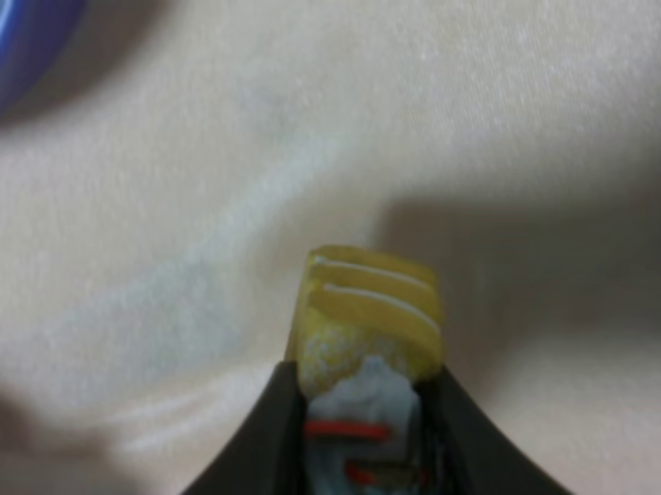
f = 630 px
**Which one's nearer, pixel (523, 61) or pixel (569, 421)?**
pixel (523, 61)

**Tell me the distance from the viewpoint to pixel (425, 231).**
6.2 in

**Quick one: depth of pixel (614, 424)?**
7.1 in

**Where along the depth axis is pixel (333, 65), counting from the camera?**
5.6 in

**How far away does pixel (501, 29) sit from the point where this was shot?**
5.4 in

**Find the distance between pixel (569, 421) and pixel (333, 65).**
4.7 in

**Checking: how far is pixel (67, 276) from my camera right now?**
6.5 in

